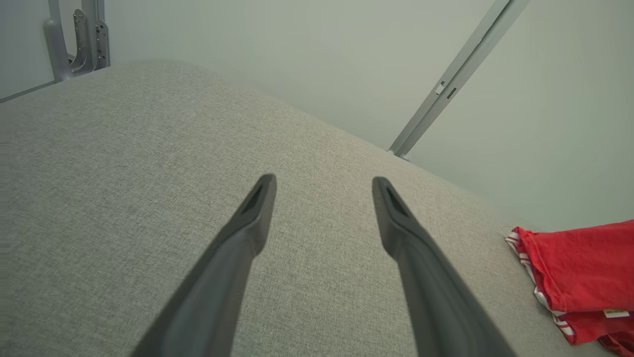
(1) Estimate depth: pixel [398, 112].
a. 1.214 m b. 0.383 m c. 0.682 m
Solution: c. 0.682 m
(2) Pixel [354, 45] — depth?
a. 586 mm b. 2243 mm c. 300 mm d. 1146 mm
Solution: a. 586 mm
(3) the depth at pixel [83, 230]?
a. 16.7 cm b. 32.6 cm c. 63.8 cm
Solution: a. 16.7 cm
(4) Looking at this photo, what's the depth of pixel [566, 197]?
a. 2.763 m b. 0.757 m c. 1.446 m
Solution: b. 0.757 m
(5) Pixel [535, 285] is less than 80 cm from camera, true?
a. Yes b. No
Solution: a. Yes
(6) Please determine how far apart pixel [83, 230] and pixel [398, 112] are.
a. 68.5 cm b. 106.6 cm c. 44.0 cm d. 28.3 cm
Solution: a. 68.5 cm
